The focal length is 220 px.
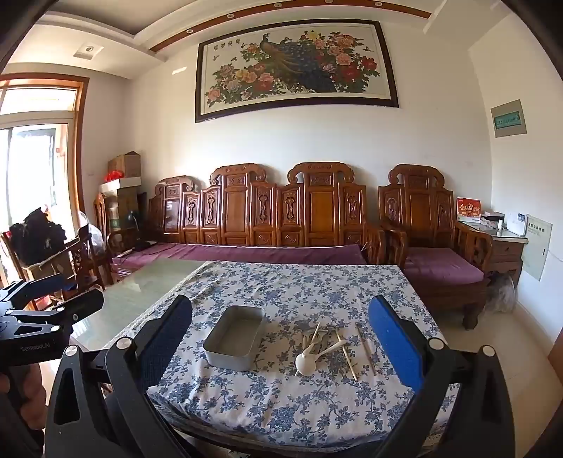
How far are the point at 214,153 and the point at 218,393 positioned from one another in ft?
6.156

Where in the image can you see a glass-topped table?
(140, 285)

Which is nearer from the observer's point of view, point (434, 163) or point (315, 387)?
point (315, 387)

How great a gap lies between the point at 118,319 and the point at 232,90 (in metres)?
1.934

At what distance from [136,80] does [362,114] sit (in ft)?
8.935

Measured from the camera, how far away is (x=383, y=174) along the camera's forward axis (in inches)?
60.78

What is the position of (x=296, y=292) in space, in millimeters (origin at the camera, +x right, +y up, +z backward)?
(62, -206, -803)

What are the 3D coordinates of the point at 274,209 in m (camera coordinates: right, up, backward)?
(-0.043, 0.230, -1.727)

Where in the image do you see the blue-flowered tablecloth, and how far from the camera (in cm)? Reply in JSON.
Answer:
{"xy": [298, 282], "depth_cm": 88.5}

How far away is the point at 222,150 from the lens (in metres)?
1.791

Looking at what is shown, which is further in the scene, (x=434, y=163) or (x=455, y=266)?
(x=434, y=163)

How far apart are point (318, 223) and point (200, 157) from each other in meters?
1.242

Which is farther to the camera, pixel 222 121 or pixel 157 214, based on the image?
pixel 157 214

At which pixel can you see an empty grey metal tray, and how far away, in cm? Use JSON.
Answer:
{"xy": [234, 337], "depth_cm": 56.4}

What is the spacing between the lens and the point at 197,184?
1.927 meters

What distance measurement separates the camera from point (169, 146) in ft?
6.210

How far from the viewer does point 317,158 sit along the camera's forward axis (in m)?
1.642

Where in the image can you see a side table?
(506, 240)

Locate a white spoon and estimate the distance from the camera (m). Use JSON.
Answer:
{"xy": [307, 361], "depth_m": 0.424}

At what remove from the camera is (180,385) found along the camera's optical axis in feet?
1.249

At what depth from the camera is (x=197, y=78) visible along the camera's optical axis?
1626 mm

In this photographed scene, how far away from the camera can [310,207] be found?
5.449ft
